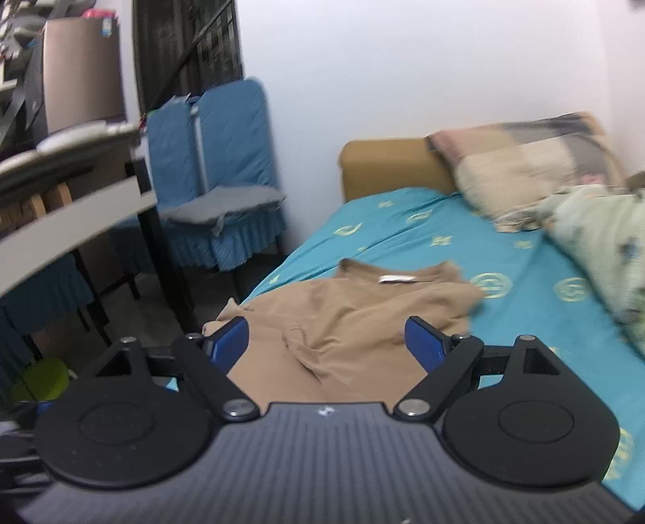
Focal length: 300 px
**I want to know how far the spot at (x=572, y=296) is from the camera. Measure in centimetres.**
40.2 centimeters.

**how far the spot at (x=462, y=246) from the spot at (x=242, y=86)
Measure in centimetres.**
110.8 centimeters.

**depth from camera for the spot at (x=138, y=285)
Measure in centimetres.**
151.0 centimeters.

